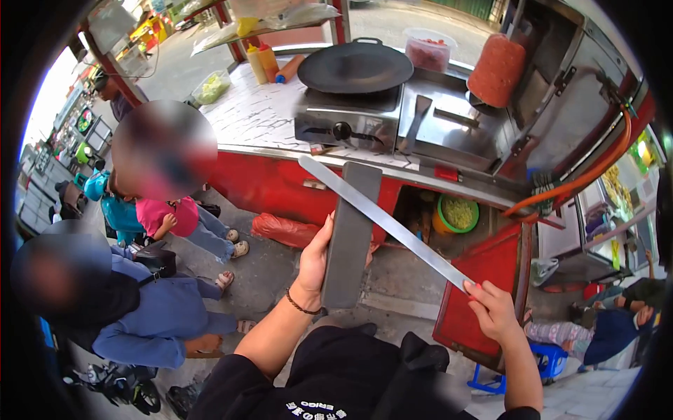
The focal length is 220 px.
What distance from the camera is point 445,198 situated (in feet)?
3.396

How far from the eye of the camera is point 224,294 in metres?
1.443

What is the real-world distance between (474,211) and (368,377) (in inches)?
39.20

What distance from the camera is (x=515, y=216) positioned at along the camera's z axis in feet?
1.852

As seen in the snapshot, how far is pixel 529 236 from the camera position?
466 millimetres

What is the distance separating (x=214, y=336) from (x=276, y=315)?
70.4 centimetres

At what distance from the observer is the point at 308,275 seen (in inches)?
11.29

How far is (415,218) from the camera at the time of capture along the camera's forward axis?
1.191m

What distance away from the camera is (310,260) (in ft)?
0.945

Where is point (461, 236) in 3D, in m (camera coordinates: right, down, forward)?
(0.673, 0.109, 1.115)

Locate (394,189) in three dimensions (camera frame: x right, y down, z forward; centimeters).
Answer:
(14.5, -8.4, 61.3)

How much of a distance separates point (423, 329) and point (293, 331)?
141.9 centimetres

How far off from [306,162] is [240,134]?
1.812ft

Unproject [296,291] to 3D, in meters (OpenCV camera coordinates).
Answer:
(-0.073, 0.110, 0.306)

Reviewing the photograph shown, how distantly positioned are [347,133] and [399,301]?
1.104 m

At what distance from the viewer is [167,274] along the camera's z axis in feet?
2.120

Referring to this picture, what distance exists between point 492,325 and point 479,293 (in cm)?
6.7

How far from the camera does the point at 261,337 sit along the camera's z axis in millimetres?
303
